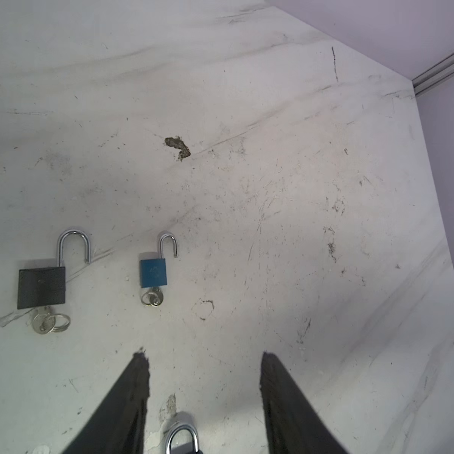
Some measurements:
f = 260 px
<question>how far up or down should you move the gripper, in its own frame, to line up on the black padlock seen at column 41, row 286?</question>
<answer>0.044 m down</answer>
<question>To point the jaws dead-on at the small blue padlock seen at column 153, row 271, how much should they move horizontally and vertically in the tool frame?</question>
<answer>0.050 m to the left; 0.058 m down</answer>
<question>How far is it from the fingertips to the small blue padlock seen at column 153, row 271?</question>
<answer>0.156 m</answer>
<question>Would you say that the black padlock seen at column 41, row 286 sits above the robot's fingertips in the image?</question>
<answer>yes</answer>
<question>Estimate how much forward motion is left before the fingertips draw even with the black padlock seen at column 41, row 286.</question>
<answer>0.099 m</answer>
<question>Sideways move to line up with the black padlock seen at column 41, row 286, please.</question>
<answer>0.129 m to the left</answer>
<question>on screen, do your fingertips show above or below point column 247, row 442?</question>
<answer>above</answer>
